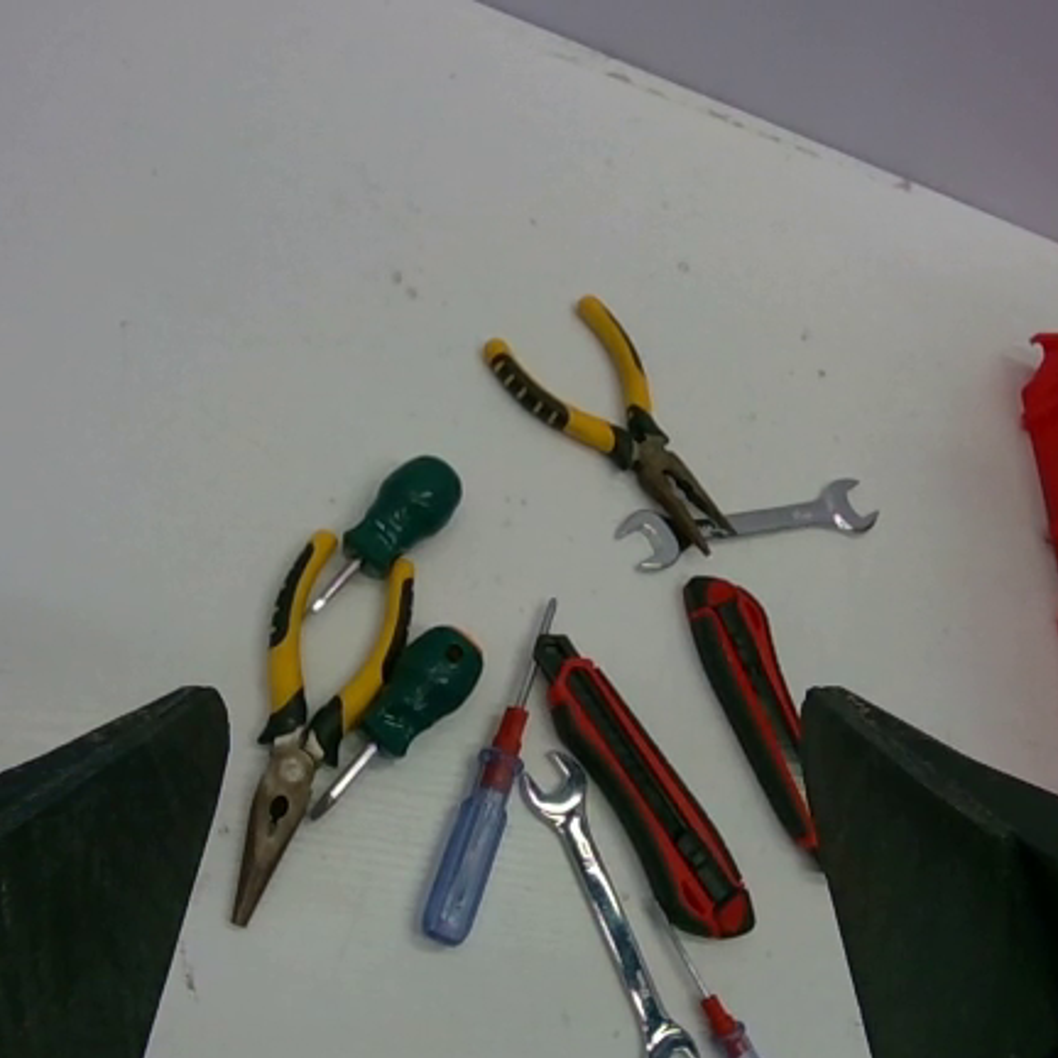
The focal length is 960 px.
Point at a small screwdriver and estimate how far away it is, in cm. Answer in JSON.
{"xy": [461, 875], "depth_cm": 38.2}
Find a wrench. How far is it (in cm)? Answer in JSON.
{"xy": [559, 806], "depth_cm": 41.9}
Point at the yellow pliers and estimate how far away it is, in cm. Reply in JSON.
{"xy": [635, 446], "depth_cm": 49.6}
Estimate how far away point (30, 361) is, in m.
0.405
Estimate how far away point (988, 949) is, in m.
0.088
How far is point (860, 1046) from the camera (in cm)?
43.5
